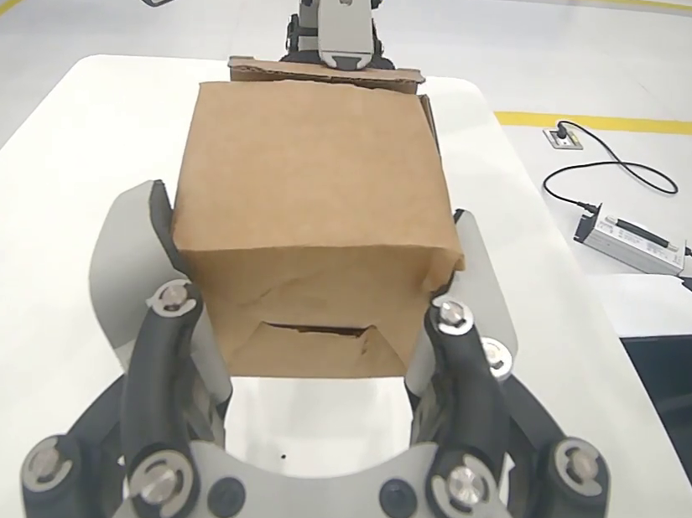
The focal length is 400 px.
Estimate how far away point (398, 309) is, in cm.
11.1
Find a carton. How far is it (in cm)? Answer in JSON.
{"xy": [314, 193], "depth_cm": 10.9}
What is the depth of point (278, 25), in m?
2.163
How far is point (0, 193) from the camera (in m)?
0.385
